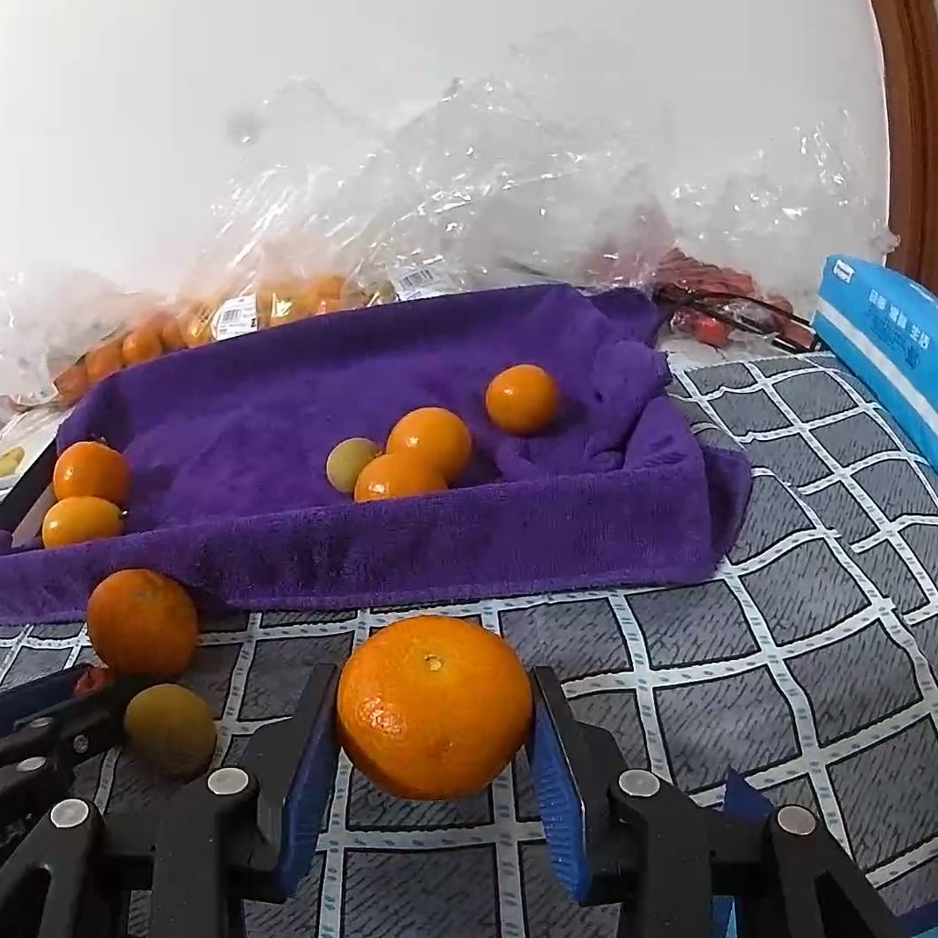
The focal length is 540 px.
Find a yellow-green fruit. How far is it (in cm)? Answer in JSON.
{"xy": [167, 722], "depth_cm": 13.9}
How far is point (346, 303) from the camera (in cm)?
35.9
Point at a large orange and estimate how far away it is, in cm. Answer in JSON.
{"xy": [435, 695], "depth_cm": 9.8}
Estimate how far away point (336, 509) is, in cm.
16.5
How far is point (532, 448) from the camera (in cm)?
22.7
